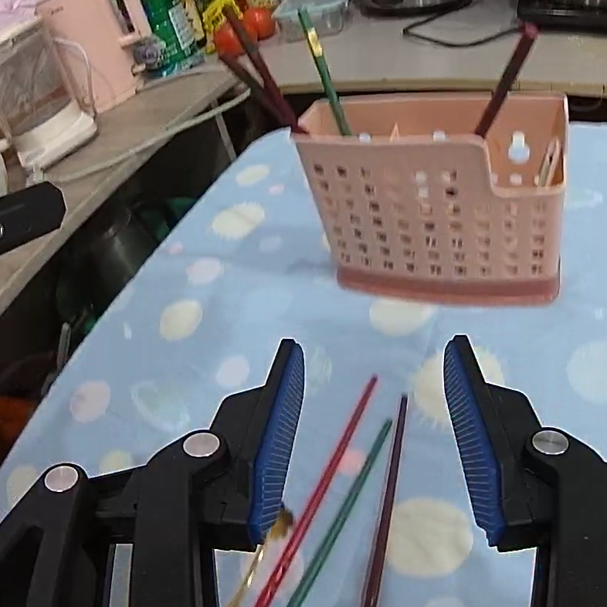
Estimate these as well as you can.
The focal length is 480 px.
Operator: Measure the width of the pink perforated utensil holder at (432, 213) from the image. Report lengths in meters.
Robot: 0.178 m.
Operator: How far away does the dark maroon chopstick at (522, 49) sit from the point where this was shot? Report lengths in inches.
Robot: 9.1 in.
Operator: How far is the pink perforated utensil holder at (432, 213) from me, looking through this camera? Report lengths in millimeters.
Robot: 324 mm.
